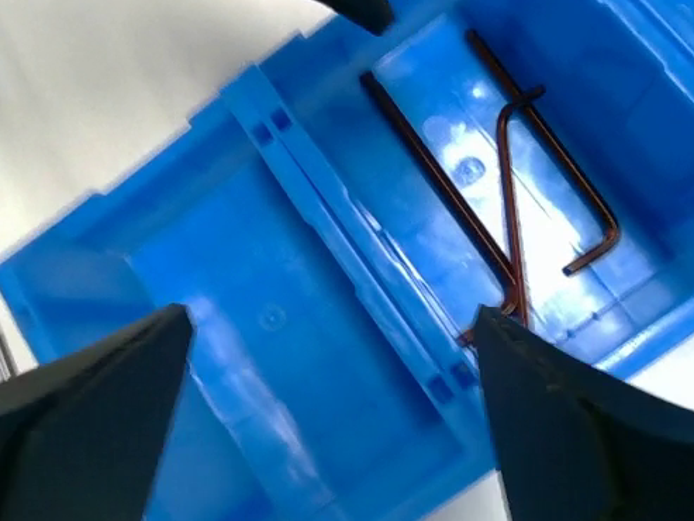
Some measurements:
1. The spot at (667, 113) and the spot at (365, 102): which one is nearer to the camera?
the spot at (667, 113)
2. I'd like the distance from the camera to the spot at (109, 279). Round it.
34 cm
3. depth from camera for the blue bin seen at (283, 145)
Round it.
25 cm
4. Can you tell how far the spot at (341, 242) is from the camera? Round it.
24 cm
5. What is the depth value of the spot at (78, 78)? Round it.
40 cm
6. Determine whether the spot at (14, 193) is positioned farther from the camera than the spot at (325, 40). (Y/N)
Y
